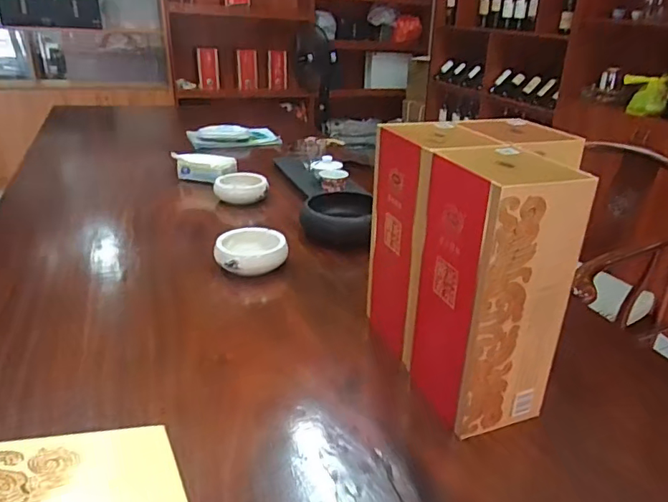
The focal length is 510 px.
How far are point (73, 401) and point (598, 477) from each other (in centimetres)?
60.5

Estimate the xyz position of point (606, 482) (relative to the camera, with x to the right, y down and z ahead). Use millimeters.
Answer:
(294, 250, 528)

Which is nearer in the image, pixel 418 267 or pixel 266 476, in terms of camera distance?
pixel 266 476

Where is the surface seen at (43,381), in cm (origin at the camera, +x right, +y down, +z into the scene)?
(-36.1, 16.4, 67.5)

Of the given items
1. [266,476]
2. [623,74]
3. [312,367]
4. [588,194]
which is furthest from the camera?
[623,74]

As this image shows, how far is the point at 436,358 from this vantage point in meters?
0.609

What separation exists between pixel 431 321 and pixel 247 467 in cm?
25.9

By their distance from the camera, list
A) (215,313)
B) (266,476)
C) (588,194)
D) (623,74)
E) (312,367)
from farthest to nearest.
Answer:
1. (623,74)
2. (215,313)
3. (312,367)
4. (266,476)
5. (588,194)

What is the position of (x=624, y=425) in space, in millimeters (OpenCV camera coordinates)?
(353, 212, 593)

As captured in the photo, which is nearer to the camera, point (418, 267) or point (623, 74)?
point (418, 267)

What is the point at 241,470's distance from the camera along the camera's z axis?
54.0cm

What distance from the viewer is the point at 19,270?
0.942 metres

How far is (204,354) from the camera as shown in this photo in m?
0.724

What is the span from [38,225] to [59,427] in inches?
25.14

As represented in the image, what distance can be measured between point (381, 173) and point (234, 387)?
1.105 feet

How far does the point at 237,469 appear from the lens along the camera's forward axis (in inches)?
21.32

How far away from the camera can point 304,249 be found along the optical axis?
1022 millimetres

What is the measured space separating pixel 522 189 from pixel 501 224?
0.036 metres

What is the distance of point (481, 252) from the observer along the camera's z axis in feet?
1.644

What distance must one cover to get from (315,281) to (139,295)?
0.295 meters

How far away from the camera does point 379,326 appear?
0.773 meters

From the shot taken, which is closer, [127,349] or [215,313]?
[127,349]

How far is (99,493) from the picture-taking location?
0.343m
